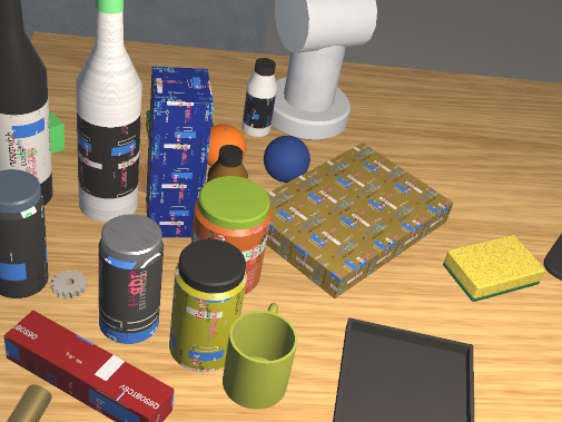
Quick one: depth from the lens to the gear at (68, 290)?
about 38 inches

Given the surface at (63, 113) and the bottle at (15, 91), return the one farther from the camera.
the surface at (63, 113)

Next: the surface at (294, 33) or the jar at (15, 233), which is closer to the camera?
the jar at (15, 233)

